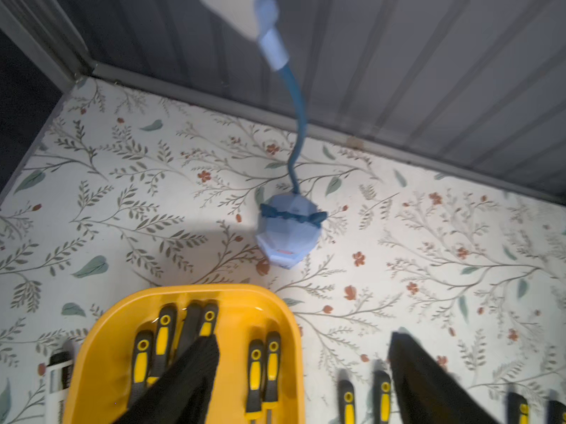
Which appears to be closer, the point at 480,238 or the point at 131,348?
the point at 131,348

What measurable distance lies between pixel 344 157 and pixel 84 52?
1.233 ft

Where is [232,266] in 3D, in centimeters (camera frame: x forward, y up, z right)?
(27.2, -5.8, -5.5)

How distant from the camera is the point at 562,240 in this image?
31.9 cm

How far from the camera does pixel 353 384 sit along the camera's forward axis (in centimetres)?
24.5

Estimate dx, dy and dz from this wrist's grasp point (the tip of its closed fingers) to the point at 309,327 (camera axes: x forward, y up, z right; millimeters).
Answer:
(164, -68, 23)

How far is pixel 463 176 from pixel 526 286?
0.528 feet

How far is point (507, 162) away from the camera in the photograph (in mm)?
334

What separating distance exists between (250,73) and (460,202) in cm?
33.6

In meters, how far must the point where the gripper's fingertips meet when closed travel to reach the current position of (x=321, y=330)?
0.182

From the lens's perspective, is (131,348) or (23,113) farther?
(23,113)

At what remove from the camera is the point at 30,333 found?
0.786ft

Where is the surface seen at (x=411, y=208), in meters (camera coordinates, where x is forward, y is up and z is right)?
(0.312, 0.004, 0.176)

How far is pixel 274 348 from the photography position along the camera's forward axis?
0.779 feet

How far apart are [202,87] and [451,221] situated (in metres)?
0.397

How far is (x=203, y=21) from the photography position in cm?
26.9

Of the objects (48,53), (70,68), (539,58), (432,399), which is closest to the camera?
(432,399)

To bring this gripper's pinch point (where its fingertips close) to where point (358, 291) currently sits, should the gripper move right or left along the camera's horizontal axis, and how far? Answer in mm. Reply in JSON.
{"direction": "right", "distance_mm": 83}

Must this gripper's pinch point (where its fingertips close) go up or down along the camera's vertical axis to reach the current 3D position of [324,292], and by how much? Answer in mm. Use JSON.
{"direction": "down", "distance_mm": 36}

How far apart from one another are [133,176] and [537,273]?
537 mm

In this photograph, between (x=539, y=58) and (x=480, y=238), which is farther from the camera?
(x=480, y=238)

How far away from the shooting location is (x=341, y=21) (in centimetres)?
23.1

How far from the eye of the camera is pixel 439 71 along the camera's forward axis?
0.247 meters

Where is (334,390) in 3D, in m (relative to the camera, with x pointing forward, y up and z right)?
(0.243, -0.173, 0.054)

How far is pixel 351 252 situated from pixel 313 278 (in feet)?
0.184

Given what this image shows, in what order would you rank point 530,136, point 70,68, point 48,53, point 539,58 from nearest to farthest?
1. point 539,58
2. point 530,136
3. point 48,53
4. point 70,68

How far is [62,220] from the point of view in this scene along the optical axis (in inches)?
10.68
